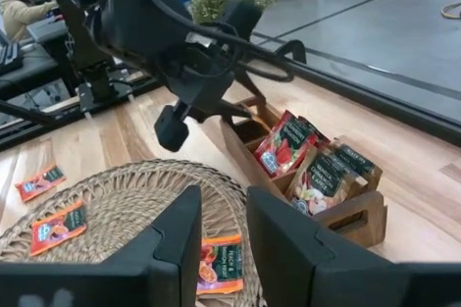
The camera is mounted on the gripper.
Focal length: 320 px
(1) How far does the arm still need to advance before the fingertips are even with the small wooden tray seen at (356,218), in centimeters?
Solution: 14.2 centimeters
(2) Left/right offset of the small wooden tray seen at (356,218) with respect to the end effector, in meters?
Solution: 0.133 meters to the right
